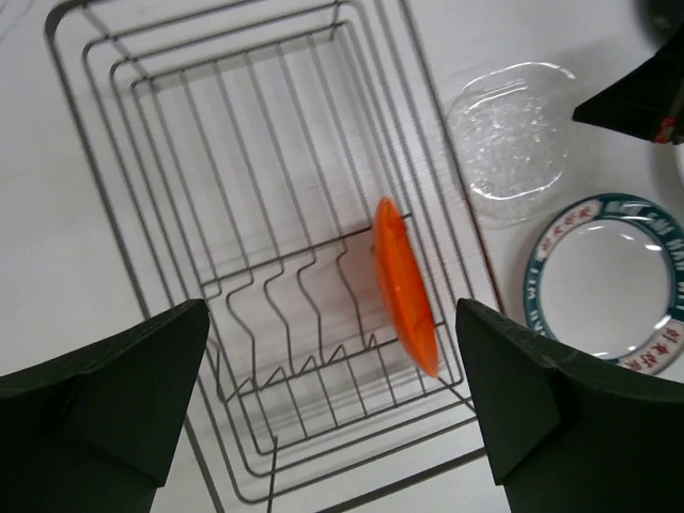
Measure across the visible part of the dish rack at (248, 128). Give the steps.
True size ≈ 33.7 cm
Edges: (130, 280), (459, 173)
Size in the image = √((459 − 130)² + (280 − 173)²) = 346 px
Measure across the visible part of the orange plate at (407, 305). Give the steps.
True size ≈ 12.8 cm
Edges: (377, 210), (429, 374)
Size in the image = √((429 − 377)² + (374 − 210)²) = 172 px
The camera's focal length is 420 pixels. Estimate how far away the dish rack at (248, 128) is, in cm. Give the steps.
Distance = focal length × true size ÷ size in the image = 420 × 33.7 ÷ 346 = 40.9 cm
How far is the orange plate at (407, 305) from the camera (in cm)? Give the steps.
Distance = focal length × true size ÷ size in the image = 420 × 12.8 ÷ 172 = 31.3 cm
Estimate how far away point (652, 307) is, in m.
0.441
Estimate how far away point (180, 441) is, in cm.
40.8
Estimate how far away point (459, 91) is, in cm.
42.1
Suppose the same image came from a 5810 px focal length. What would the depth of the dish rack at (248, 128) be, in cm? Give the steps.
Distance = focal length × true size ÷ size in the image = 5810 × 33.7 ÷ 346 = 565.9 cm
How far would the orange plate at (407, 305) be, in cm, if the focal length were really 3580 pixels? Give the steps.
Distance = focal length × true size ÷ size in the image = 3580 × 12.8 ÷ 172 = 266.4 cm
